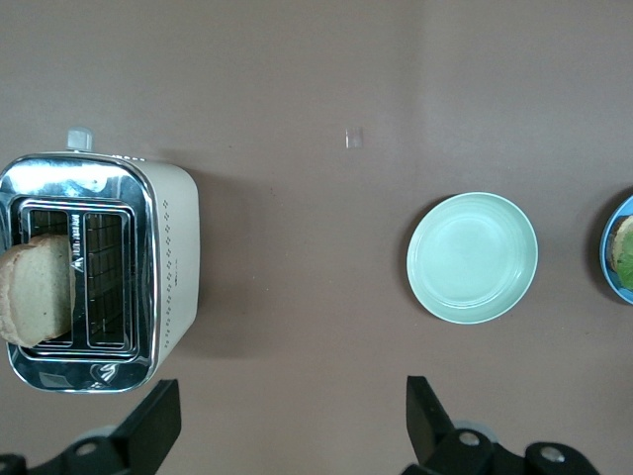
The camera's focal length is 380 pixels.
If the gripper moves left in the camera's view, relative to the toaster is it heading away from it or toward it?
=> toward it
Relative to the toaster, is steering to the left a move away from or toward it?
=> toward
